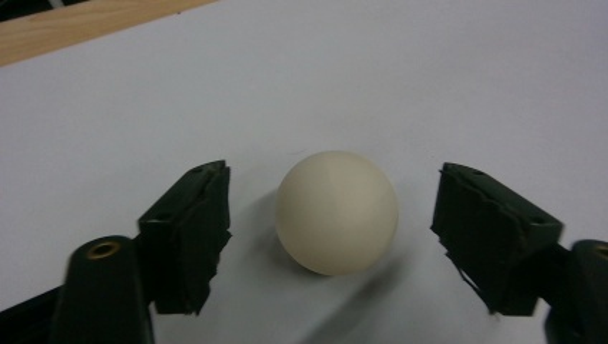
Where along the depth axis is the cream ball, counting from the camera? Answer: 8.5 cm
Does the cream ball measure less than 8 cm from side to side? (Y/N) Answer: Y
